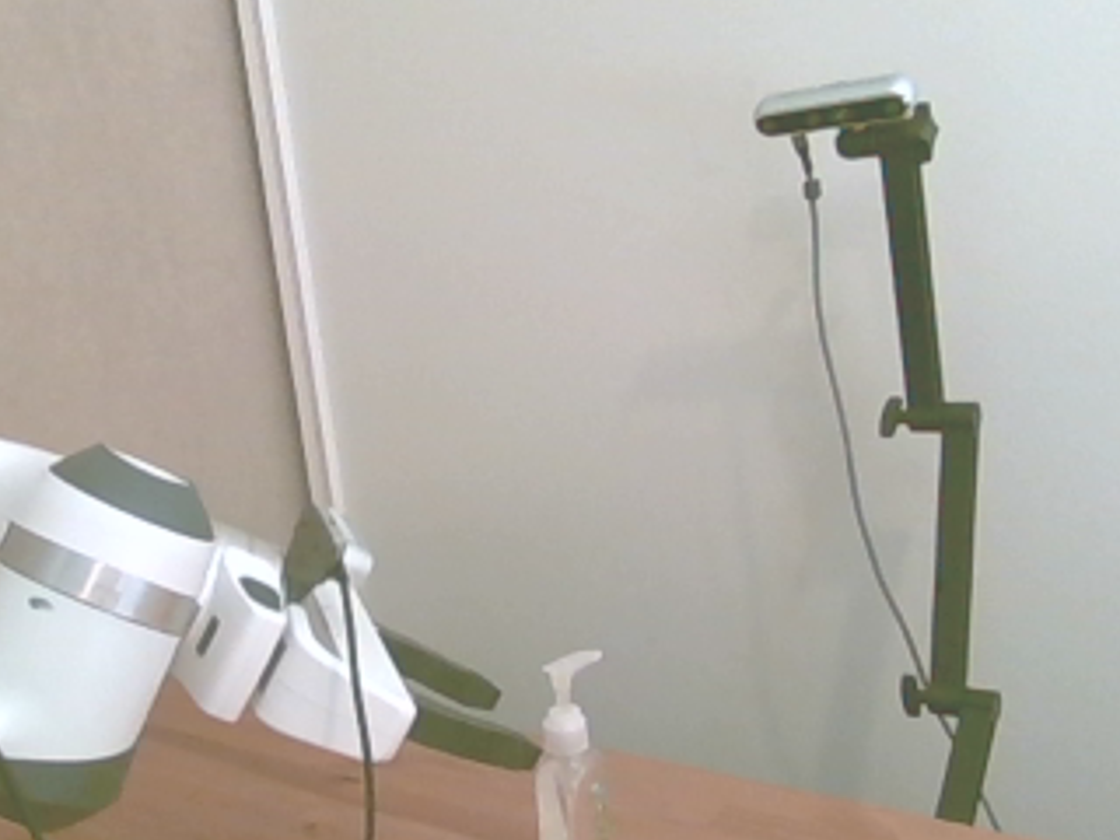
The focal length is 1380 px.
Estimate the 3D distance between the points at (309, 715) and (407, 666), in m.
0.16
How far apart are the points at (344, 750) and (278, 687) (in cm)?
4.7
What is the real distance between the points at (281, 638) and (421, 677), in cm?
16.8
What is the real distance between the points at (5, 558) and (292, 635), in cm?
15.0
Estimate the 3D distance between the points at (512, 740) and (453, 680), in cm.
8.7
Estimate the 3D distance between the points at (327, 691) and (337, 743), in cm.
2.9
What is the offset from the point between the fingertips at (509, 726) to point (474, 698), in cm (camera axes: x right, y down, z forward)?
-1.9, -1.2, 3.3
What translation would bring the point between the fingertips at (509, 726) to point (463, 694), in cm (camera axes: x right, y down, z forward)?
-2.6, -1.5, 3.1
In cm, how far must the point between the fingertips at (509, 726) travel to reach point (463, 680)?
4.5
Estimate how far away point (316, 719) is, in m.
0.70
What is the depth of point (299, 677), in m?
0.70
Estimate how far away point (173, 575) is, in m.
0.64
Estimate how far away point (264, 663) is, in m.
0.70
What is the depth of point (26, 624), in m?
0.62
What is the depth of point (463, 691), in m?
0.86
